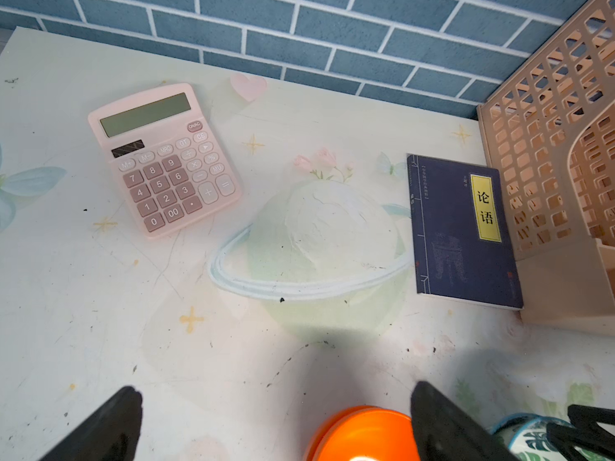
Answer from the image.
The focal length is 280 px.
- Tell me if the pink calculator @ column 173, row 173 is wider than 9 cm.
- Yep.
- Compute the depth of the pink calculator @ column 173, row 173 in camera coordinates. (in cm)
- From where the picture was taken, the pink calculator @ column 173, row 173 is about 30.6 cm away.
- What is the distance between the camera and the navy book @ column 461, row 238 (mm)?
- The navy book @ column 461, row 238 lies at roughly 358 mm from the camera.
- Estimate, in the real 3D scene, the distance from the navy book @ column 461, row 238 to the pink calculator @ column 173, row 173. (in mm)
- Measured point to point, the navy book @ column 461, row 238 and the pink calculator @ column 173, row 173 are 361 mm apart.
